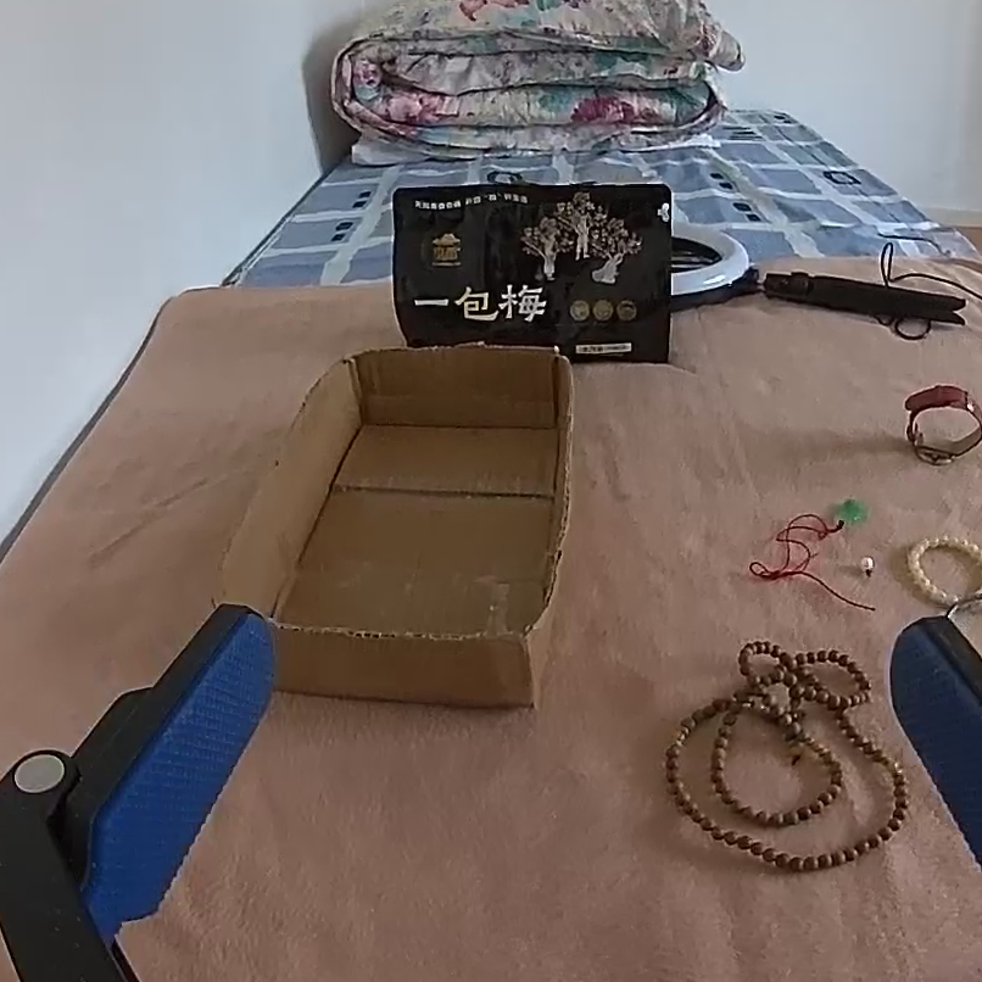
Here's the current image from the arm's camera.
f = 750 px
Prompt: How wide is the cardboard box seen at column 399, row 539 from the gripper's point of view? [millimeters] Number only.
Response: 189

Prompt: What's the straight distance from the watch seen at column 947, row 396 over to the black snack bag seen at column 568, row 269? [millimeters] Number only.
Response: 319

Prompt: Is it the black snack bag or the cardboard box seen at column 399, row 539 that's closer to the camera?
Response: cardboard box

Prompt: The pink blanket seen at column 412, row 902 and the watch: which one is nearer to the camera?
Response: pink blanket

